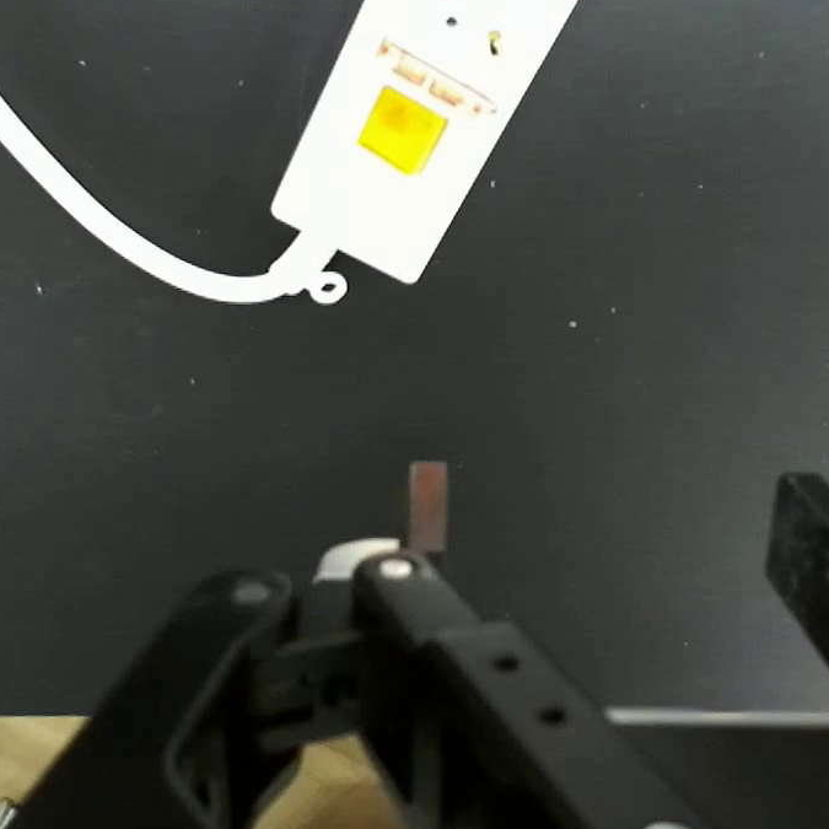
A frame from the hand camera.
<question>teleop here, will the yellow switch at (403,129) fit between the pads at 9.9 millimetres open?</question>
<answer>No</answer>
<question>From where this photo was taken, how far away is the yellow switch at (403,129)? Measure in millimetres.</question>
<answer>About 256 millimetres</answer>
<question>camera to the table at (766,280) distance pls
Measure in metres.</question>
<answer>About 0.321 metres</answer>
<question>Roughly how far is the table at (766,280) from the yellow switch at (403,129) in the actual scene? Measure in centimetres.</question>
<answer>About 14.5 centimetres</answer>
